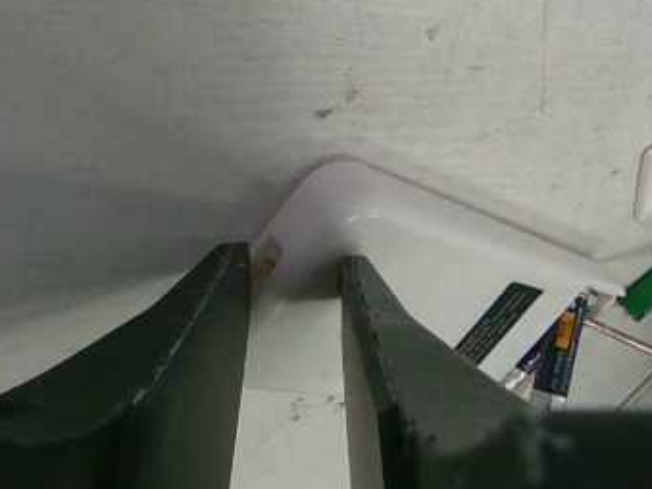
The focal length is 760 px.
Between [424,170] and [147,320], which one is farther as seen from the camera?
[424,170]

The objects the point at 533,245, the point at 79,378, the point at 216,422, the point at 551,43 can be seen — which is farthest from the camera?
the point at 533,245

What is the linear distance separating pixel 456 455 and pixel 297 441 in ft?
0.638

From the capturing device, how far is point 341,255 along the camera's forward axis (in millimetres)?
150

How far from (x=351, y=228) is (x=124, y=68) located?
53mm

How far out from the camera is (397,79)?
0.145 m

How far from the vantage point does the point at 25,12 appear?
100mm

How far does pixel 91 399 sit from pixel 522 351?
0.531ft

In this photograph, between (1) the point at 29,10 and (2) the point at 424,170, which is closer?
(1) the point at 29,10

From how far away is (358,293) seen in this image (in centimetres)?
11.8

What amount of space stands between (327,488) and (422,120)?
0.484 feet

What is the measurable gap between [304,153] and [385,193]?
0.018 meters

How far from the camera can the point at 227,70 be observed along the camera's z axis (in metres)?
0.124

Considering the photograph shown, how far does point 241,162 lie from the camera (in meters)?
0.139

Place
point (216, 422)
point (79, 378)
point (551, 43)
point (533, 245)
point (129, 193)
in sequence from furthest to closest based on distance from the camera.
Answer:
point (533, 245)
point (551, 43)
point (129, 193)
point (216, 422)
point (79, 378)

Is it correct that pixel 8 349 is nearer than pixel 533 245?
Yes

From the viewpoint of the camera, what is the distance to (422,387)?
0.273 feet

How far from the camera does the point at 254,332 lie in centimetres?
15.8

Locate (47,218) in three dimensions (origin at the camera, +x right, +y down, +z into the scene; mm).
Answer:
(-47, -4, 126)

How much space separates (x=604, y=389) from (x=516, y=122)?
0.667 feet

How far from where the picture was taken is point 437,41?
14.3 centimetres

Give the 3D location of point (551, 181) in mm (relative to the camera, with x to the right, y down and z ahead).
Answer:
(59, -17, 198)

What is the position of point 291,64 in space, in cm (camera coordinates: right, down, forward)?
(-0.6, -3.1, 12.9)
